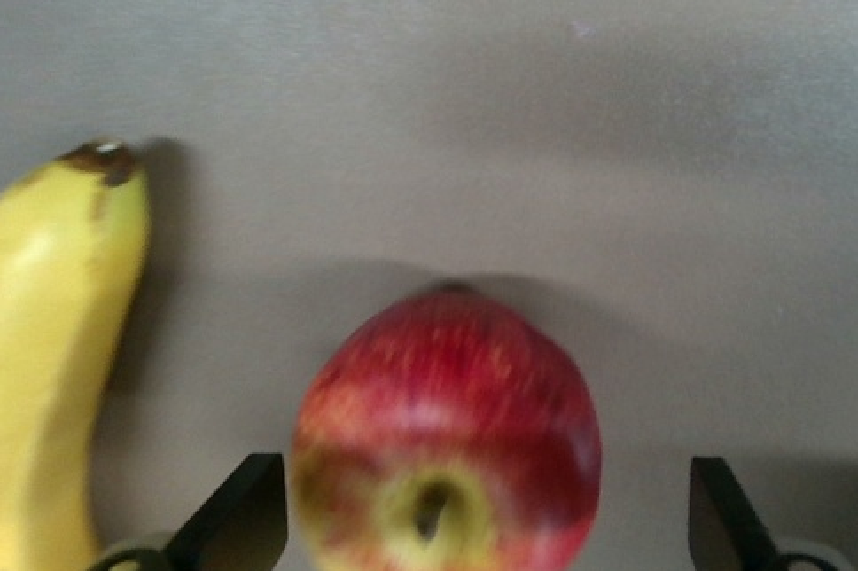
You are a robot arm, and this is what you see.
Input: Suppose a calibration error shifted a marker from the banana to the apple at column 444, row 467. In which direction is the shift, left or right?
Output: right
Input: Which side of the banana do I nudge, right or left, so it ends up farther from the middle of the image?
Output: right
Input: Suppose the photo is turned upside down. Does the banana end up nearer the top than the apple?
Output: no
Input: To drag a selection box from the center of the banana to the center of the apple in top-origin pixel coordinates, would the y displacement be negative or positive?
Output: positive
